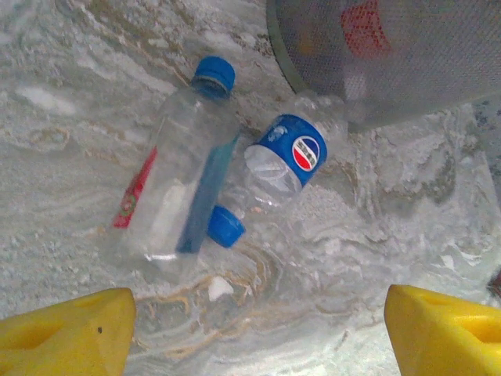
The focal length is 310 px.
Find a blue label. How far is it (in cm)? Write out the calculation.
Pixel: (291, 137)
Opposite edges: (272, 124), (319, 166)
Apparent span = sqrt((319 - 272)^2 + (166 - 124)^2) = 63 px
Real span: about 5.0 cm
Distance = focal length * real span / apparent span = 310 * 5.0 / 63 = 24.6 cm
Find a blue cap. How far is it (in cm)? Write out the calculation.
Pixel: (227, 229)
Opposite edges: (212, 239), (233, 215)
Apparent span = sqrt((233 - 212)^2 + (239 - 215)^2) = 32 px
Real span: about 2.4 cm
Distance = focal length * real span / apparent span = 310 * 2.4 / 32 = 23.2 cm
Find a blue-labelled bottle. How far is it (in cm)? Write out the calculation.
Pixel: (267, 176)
Opposite edges: (251, 145), (299, 191)
Apparent span = sqrt((299 - 251)^2 + (191 - 145)^2) = 66 px
Real span: about 5.1 cm
Distance = focal length * real span / apparent span = 310 * 5.1 / 66 = 24.0 cm
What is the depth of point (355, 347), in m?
0.313
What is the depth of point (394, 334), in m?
0.088
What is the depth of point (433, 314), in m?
0.070
